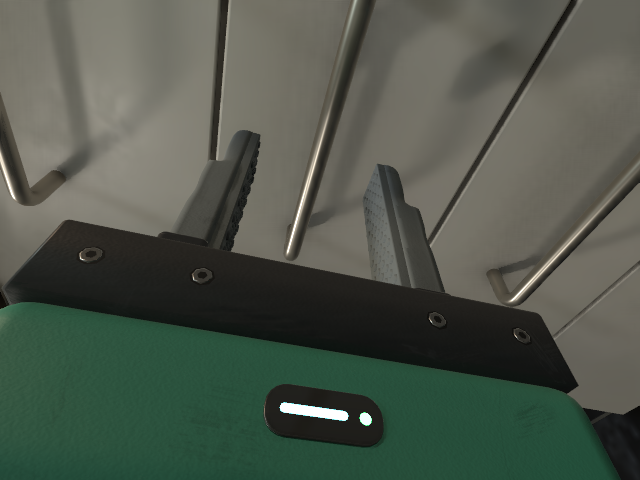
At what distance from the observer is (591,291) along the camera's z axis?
0.29 meters

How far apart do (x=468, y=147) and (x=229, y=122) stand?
0.472ft

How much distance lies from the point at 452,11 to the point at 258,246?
18.9cm

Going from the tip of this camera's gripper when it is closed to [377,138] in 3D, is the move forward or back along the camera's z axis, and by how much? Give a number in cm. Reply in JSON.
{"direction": "forward", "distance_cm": 5.5}

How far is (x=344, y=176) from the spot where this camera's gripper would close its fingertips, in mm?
75

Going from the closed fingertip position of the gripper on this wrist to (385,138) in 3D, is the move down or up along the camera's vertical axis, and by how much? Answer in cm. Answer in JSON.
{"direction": "up", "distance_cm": 2.9}

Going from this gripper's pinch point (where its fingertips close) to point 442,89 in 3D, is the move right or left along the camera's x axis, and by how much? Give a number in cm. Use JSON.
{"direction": "right", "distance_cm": 6.9}

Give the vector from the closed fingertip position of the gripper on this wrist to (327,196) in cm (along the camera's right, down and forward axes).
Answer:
(0.7, 0.3, 8.3)

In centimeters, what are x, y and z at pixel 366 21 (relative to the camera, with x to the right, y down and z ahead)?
(1.9, -8.8, 14.5)

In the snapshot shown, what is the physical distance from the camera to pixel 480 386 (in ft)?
0.22

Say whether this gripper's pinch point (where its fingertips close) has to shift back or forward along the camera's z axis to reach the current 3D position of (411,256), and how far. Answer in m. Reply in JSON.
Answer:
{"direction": "back", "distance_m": 0.048}

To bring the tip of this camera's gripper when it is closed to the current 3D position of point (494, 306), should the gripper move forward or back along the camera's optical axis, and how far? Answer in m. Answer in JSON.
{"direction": "back", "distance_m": 0.075}

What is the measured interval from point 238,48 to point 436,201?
0.15 m

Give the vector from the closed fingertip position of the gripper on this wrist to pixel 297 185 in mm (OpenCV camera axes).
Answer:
(-13, -4, 78)

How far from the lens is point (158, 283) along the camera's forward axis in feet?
0.22

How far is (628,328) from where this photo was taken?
0.33m

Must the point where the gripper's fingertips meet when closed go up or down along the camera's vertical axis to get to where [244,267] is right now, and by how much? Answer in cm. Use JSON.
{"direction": "down", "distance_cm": 3.8}

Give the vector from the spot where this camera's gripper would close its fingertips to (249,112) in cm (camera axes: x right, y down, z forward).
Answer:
(-3.8, -4.2, 4.7)

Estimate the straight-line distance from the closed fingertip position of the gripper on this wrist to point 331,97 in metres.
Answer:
0.03

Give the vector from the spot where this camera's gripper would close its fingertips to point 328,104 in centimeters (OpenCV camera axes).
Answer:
(0.6, -3.0, 0.5)
